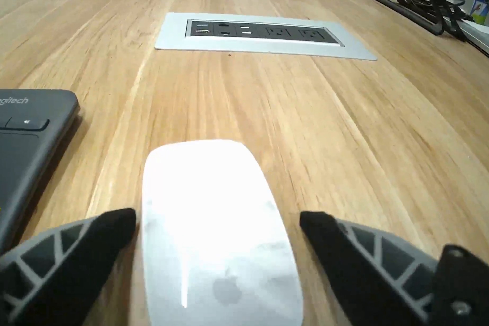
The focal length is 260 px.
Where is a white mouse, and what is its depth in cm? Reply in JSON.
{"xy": [224, 294], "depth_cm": 8.8}
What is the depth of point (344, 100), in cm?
20.8
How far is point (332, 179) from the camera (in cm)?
14.7
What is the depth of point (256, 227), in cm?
10.4
